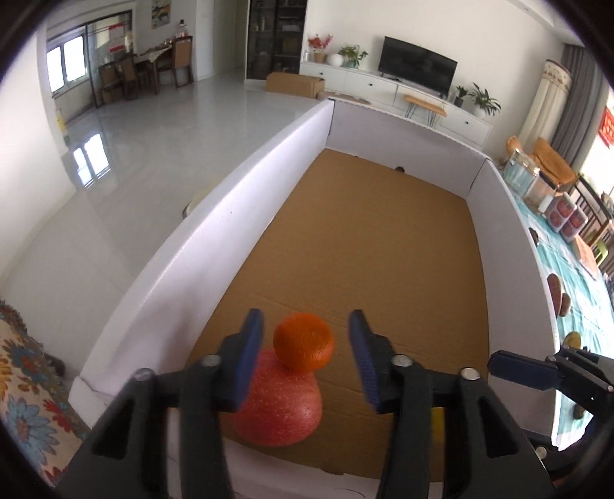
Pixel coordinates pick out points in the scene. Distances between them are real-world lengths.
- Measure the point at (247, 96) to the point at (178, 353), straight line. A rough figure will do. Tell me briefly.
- About 284cm, straight-line.
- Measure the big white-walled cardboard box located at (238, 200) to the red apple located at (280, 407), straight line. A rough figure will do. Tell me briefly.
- About 15cm, straight-line.
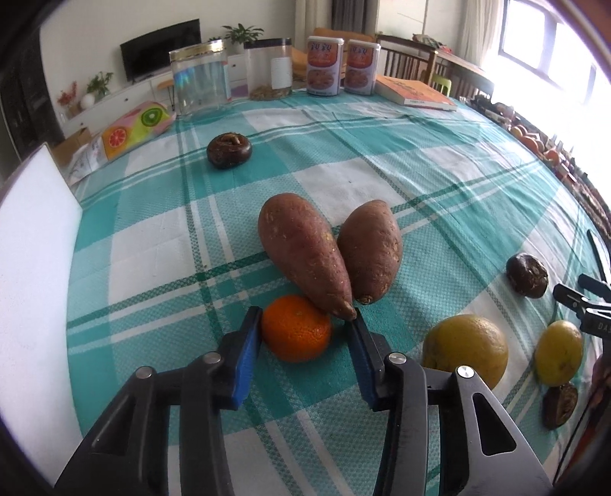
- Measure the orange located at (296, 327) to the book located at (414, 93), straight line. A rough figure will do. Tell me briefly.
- About 53cm, straight-line.
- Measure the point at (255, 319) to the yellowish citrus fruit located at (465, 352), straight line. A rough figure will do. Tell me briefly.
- About 10cm, straight-line.
